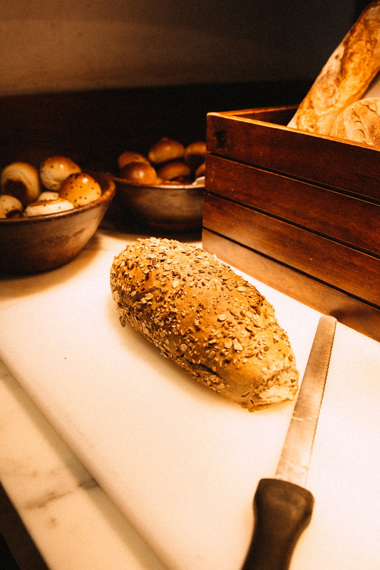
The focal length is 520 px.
what depth is the loaf of bread at (204, 320) at
Give it in m. Answer in JSON.
Answer:
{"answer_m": 0.483}
Does the loaf of bread at (204, 320) fit in 0.055 m of space side to side? Answer in JSON.
Answer:
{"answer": false}
